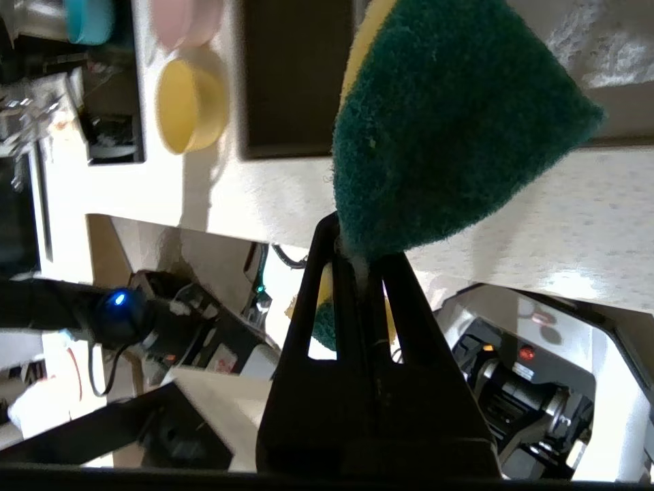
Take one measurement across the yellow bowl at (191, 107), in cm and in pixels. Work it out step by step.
Real size ≈ 11.6 cm
Edges: (188, 62), (195, 150)
Size in the image = √((195 - 188)² + (150 - 62)²) = 88 px
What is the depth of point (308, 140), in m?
0.657
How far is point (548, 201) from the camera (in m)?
0.300
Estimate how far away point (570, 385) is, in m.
0.883
